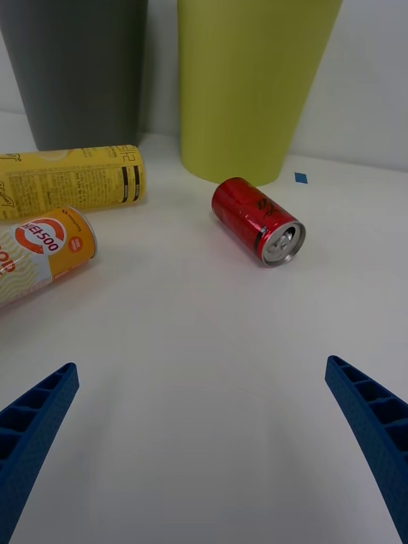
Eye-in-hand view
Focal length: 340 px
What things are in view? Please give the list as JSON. ["red can", "yellow container with printed text", "orange and cream container", "dark gray bin", "yellow-green bin", "small blue square", "blue gripper fingers"]
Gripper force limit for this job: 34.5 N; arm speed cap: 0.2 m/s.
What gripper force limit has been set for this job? The gripper force limit is set to 34.5 N.
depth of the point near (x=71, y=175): Approx. 340 millimetres
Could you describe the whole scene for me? A white surface holds a small red can lying on its side, with two yellow and orange printed containers lying on the left. Behind them stand a dark gray bin and a yellow-green bin against a pale wall. Two blue ribbed gripper fingers reach in from the lower corners.
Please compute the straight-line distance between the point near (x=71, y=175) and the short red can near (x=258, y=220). Approx. 195 millimetres
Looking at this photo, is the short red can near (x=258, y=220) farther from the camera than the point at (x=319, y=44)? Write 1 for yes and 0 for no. 0
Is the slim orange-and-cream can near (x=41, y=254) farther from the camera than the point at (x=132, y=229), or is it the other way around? The point at (x=132, y=229)
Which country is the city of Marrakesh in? Morocco
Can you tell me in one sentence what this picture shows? A small red can and two yellow and orange containers lie on their sides on a white surface, with a dark gray bin and a yellow-green bin behind them and blue gripper fingers at the lower edges.
